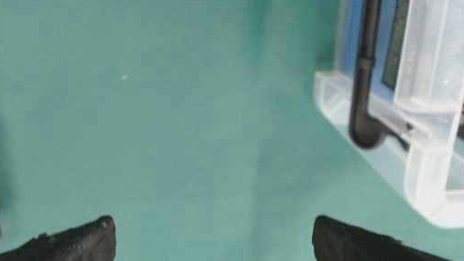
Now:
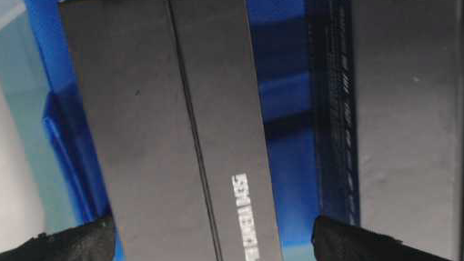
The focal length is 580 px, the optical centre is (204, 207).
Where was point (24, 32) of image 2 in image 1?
out of view
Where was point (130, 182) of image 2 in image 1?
out of view
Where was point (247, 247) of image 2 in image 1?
out of view
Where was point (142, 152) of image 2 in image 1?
out of view
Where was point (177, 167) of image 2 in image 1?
out of view
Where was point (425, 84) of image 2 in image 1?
out of view
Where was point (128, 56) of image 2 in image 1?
out of view
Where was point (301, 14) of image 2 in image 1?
out of view
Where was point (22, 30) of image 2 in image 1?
out of view
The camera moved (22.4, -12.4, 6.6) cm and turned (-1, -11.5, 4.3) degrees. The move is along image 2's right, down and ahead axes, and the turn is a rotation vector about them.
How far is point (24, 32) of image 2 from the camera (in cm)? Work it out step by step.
In image 1: out of view, so can't triangulate
Depth ≈ 23.6 cm
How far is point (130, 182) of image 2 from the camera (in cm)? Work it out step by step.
In image 1: out of view, so can't triangulate
Depth ≈ 18.4 cm
